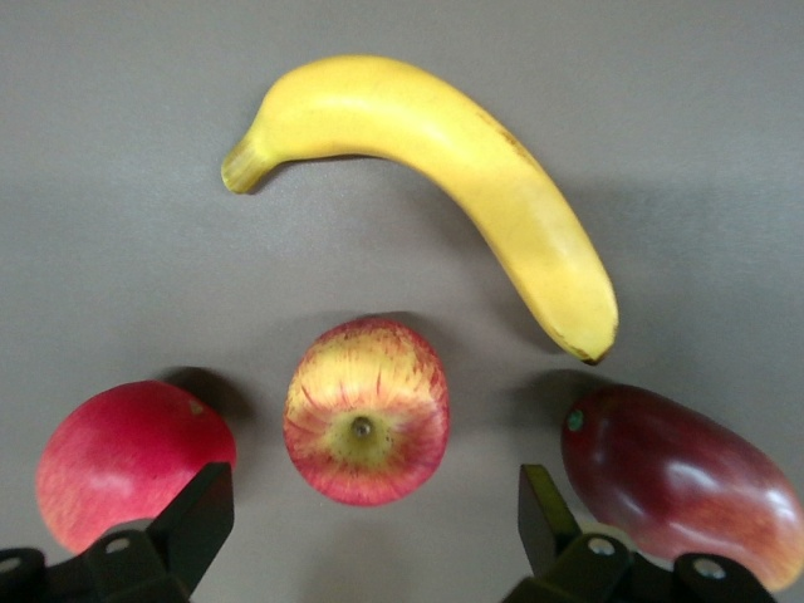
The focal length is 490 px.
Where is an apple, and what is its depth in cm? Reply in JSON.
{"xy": [366, 408], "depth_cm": 18.3}
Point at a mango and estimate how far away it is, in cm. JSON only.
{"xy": [684, 480], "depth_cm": 19.2}
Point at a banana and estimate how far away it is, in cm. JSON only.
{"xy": [466, 189], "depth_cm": 19.2}
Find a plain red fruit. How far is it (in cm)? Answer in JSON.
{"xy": [130, 460], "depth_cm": 19.3}
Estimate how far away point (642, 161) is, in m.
0.220
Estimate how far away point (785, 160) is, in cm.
21.6
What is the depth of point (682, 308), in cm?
23.2
